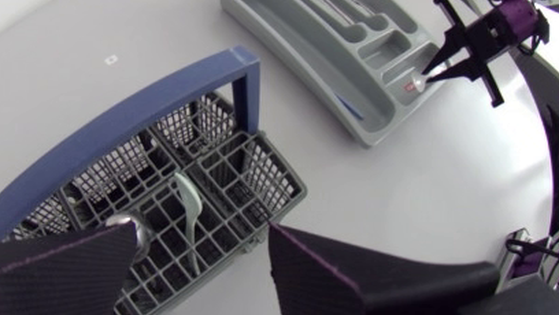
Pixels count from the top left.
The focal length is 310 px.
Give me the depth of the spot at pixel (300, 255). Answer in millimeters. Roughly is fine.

77

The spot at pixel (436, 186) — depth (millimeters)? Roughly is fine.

400

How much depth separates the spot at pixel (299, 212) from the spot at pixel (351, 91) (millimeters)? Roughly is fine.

87

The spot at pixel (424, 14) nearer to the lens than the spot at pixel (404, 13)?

No

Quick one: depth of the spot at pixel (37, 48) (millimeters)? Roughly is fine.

390

